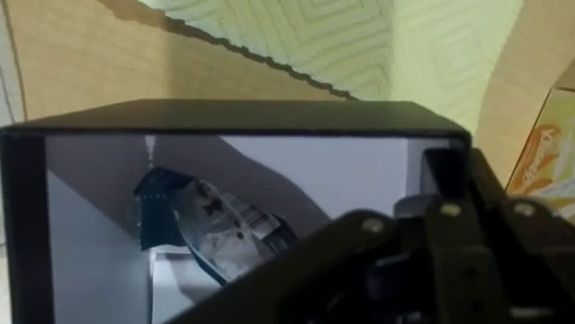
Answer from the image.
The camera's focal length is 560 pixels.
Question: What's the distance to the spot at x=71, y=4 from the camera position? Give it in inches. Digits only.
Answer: 12.5

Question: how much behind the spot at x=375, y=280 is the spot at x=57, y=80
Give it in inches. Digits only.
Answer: 8.1

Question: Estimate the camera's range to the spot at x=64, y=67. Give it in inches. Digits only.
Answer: 12.8

